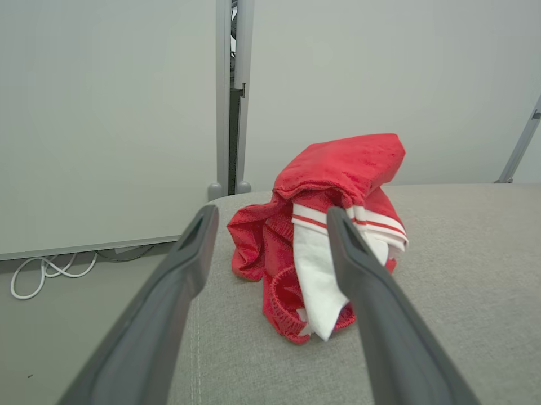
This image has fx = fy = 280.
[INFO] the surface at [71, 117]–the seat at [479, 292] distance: 76.7 cm.
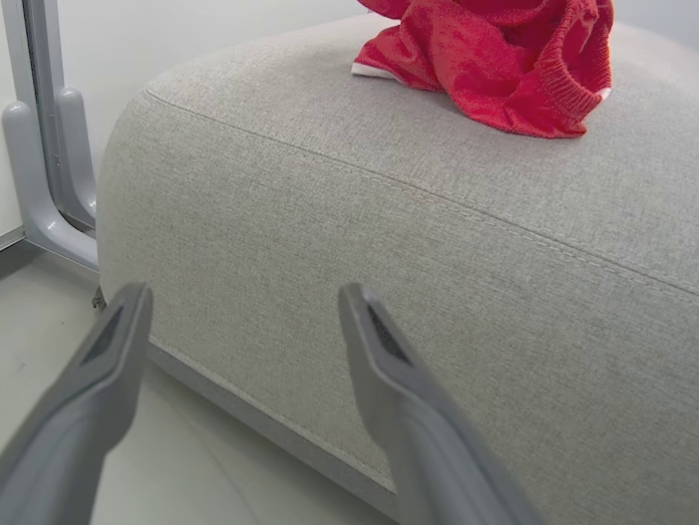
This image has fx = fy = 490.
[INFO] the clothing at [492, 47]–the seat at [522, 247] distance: 13.5 cm.
